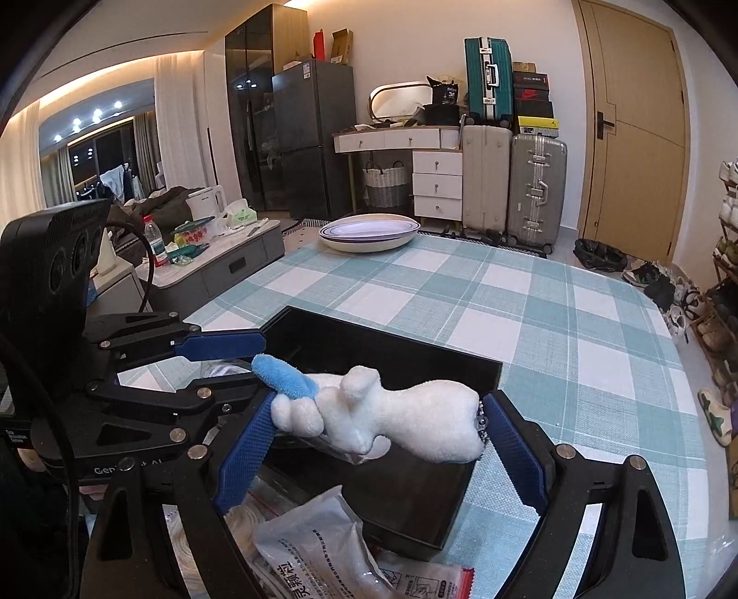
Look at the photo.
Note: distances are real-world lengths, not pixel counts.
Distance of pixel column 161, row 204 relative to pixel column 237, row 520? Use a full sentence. The 3D distance between pixel column 237, row 520 and pixel column 161, row 204 comes to 226.1 cm.
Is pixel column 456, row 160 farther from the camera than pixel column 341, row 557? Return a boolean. true
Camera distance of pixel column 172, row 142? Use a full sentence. The photo places pixel column 172, row 142 at a depth of 214.4 cm.
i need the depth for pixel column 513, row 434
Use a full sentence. Pixel column 513, row 434 has a depth from the camera of 8.1 cm.
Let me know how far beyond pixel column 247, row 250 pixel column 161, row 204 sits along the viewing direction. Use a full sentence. From the viewpoint, pixel column 161, row 204 is farther than pixel column 247, row 250 by approximately 51.2 cm.
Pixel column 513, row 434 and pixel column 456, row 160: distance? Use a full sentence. The direct distance between pixel column 513, row 434 and pixel column 456, row 160 works out to 183.4 cm.
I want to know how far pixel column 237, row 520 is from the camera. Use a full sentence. From the lens, pixel column 237, row 520 is about 14.1 cm away.
